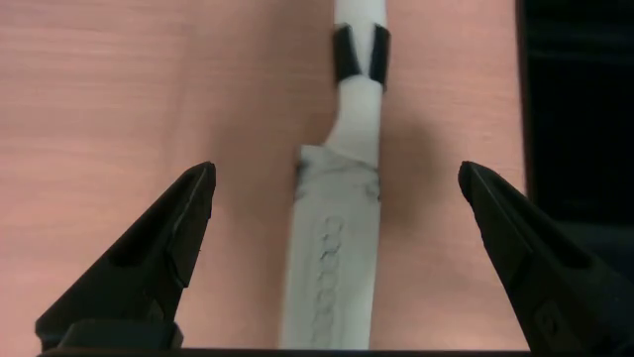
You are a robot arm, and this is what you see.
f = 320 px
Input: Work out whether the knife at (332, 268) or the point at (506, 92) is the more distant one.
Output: point at (506, 92)
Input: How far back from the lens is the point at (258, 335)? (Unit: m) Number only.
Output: 0.165
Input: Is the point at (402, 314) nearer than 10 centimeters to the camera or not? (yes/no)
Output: No
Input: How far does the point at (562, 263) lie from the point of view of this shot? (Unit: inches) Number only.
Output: 3.0
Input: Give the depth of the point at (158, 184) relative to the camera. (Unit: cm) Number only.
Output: 18.4
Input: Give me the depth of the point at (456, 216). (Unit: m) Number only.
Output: 0.177
